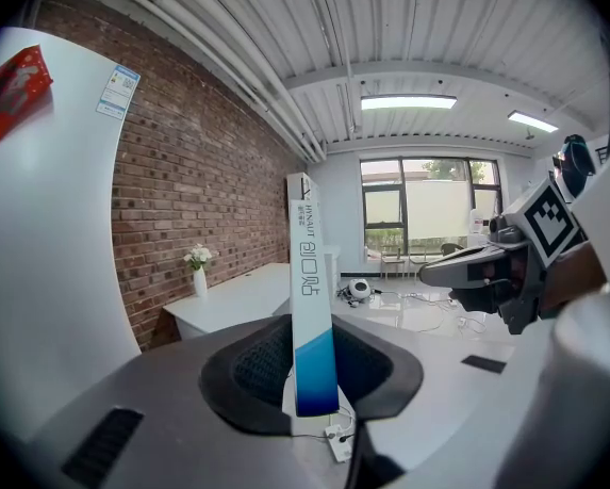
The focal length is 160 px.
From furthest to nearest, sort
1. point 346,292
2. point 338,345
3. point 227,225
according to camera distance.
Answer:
1. point 346,292
2. point 227,225
3. point 338,345

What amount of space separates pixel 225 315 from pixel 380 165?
381.0cm

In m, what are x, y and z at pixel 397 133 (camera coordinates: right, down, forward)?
(1.852, -2.212, 2.522)

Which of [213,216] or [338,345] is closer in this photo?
[338,345]

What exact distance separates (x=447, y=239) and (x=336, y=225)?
2509 mm

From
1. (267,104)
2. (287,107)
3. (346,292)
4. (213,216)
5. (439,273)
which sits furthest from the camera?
(346,292)

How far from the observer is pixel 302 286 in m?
0.10

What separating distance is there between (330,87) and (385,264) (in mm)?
3077

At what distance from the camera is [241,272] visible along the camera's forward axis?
137.8cm

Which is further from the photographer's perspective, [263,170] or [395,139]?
[395,139]

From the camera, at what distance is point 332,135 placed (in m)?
2.75

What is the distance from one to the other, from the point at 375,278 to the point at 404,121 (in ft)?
9.86

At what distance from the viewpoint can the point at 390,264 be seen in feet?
9.50

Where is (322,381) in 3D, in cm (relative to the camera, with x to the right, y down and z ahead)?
(0.9, 7.5, 7.3)

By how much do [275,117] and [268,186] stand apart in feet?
2.84

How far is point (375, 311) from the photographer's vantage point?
73.87 inches

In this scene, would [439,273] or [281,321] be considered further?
[439,273]

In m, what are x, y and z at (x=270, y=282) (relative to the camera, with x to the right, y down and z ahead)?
(-0.251, 0.283, 1.156)

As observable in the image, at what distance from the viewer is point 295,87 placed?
1.32m

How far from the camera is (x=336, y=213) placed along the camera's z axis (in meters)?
3.22

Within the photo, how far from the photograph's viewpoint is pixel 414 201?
2.98 metres

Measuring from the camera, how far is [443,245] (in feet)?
8.28

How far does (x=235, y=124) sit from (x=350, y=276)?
10.345 feet
